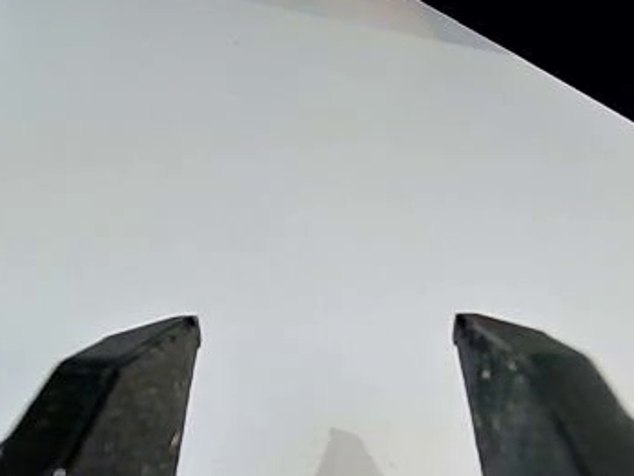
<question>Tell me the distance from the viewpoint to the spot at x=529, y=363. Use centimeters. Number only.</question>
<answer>7.0</answer>
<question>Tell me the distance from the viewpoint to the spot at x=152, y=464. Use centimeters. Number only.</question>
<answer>7.9</answer>
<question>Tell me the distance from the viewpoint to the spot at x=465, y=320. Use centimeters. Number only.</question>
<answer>9.8</answer>
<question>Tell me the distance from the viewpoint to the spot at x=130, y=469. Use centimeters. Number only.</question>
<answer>7.1</answer>
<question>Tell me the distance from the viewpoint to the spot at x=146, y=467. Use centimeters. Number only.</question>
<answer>7.7</answer>
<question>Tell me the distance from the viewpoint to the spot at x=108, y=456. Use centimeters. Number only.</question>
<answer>6.5</answer>
